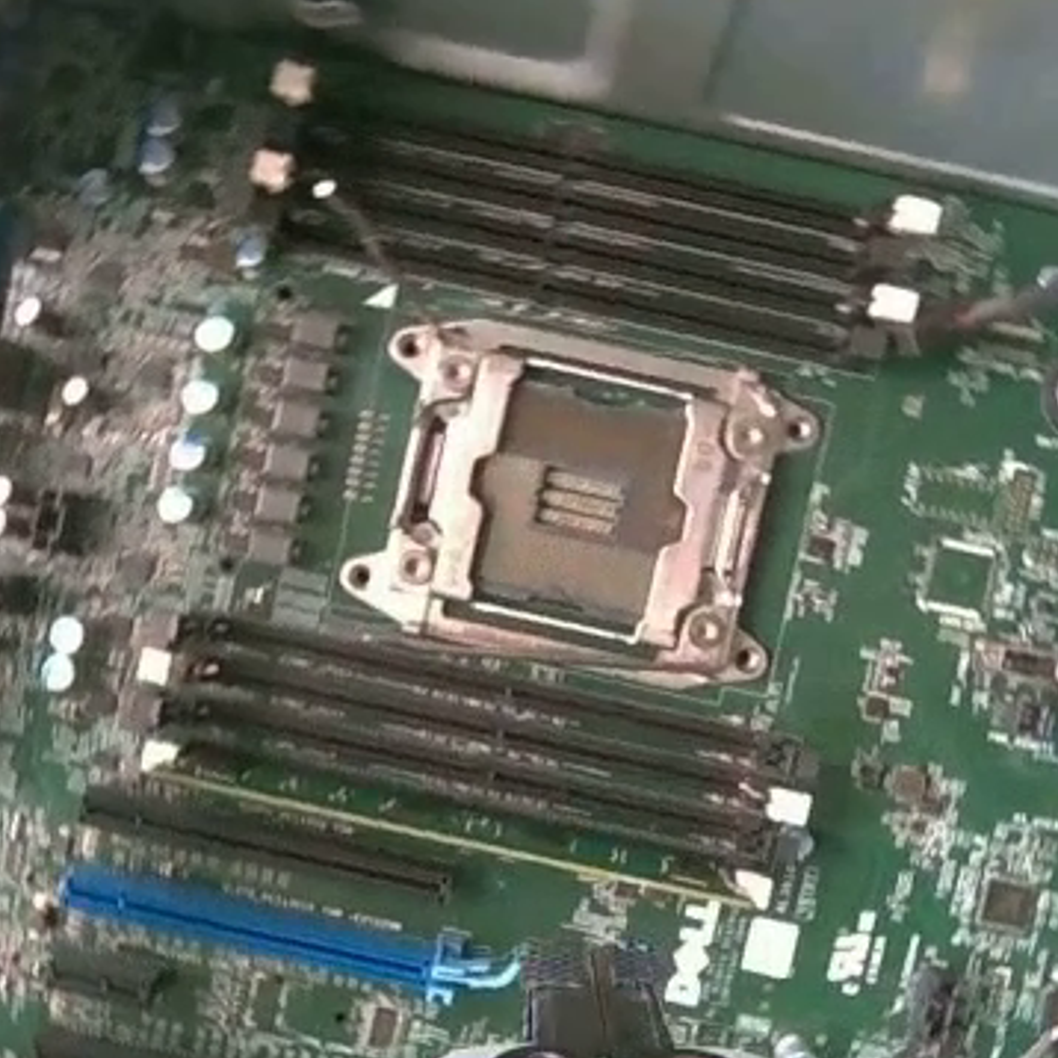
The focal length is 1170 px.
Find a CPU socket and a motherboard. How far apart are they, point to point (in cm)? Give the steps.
CPU socket: at (583, 474), depth ≈ 27.6 cm
Motherboard: at (509, 545), depth ≈ 27.6 cm
Gap across the image ≈ 2.4 cm
Depth gap = 27.6 - 27.6 = 0.0 cm
Total distance = √(gap across the image² + depth gap²) = √(2.4² + 0.0²) = 2.4 cm
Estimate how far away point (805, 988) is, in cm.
28.1
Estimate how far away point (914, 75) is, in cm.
23.0
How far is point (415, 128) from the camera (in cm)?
27.4
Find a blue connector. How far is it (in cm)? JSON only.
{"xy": [149, 902], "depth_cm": 27.4}
